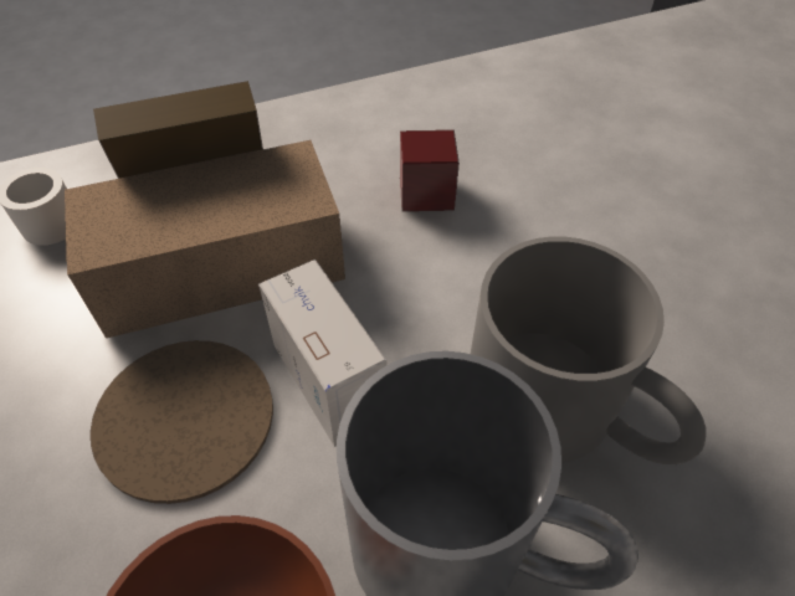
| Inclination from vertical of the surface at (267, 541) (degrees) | 27° |
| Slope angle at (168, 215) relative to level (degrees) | 0° |
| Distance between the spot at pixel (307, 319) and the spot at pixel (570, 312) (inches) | 5.4 inches |
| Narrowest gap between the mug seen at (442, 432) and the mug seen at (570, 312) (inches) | 0.8 inches |
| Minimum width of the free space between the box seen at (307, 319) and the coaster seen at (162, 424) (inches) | 0.5 inches |
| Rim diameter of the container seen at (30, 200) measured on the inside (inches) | 1.1 inches |
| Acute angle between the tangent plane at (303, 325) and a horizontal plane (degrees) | 0° |
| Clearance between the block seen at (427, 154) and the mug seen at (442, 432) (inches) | 6.9 inches |
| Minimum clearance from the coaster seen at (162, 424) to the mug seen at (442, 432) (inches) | 2.3 inches |
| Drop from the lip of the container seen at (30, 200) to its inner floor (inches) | 0.9 inches |
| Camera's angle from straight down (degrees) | 38° |
